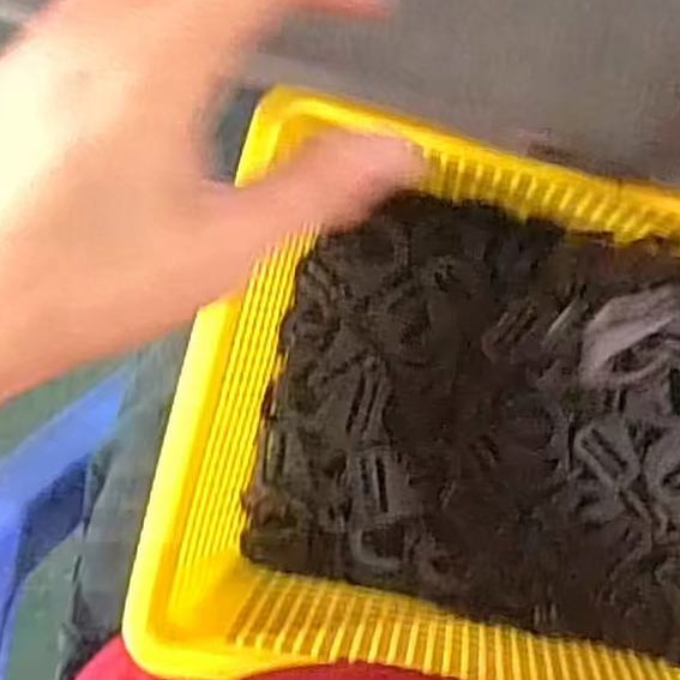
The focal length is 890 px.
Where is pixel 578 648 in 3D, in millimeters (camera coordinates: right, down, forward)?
(113, 146, 409)

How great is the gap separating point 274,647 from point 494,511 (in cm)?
11.2

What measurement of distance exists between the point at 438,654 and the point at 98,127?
26.9 centimetres

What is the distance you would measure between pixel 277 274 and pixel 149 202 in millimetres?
208

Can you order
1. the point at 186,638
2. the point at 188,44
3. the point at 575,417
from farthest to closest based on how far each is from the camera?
1. the point at 575,417
2. the point at 186,638
3. the point at 188,44

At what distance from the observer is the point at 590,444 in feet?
1.34

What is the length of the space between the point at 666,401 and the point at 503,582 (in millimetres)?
115

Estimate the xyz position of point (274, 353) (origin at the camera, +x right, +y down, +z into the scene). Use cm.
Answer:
(-2.8, 0.6, 41.2)

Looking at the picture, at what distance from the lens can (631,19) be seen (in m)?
0.30

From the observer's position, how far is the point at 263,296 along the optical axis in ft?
1.36

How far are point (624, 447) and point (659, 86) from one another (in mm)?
178

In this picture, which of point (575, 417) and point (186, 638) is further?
point (575, 417)

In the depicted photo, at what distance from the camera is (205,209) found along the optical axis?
21.1 centimetres

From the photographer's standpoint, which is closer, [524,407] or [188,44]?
[188,44]

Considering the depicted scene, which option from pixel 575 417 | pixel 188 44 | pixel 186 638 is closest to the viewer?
pixel 188 44

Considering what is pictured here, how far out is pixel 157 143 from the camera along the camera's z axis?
0.20m

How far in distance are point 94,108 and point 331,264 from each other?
0.705 feet

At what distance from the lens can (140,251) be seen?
0.676 feet

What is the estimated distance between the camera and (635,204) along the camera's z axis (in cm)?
35.3

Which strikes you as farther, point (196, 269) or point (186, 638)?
point (186, 638)

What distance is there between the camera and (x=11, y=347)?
8.02 inches

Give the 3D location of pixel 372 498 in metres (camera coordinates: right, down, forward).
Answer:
(0.016, 0.071, 0.402)

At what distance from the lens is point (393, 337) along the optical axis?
1.322ft
